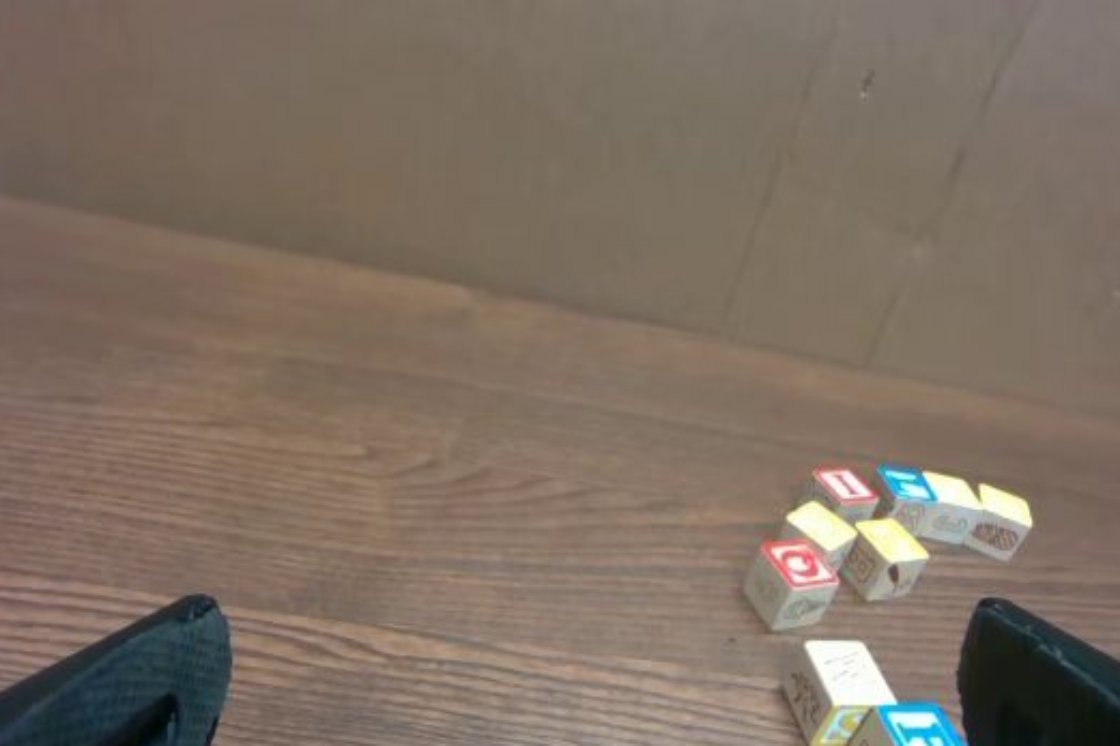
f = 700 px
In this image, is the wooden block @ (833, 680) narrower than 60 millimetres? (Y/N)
Y
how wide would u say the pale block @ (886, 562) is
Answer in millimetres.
Measured across, the pale block @ (886, 562) comes to 39 millimetres.
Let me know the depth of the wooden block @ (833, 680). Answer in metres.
The depth of the wooden block @ (833, 680) is 0.280 metres.
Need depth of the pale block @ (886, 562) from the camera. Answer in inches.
Along the camera's viewing axis, the pale block @ (886, 562) is 14.1 inches out.
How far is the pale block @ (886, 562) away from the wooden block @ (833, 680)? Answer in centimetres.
The 3D distance between the pale block @ (886, 562) and the wooden block @ (833, 680) comes to 9.8 centimetres.
